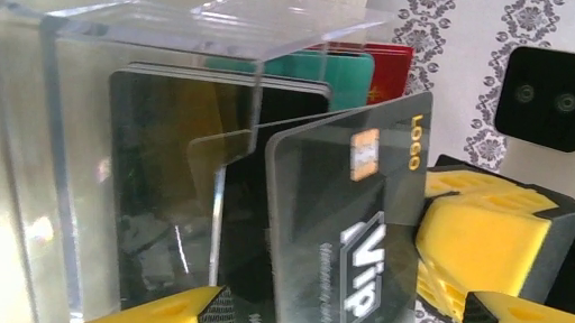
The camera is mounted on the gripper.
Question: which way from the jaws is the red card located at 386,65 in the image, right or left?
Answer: right

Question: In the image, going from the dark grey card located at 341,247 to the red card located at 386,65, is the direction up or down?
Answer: up

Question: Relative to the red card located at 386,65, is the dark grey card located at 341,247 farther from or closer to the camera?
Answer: closer

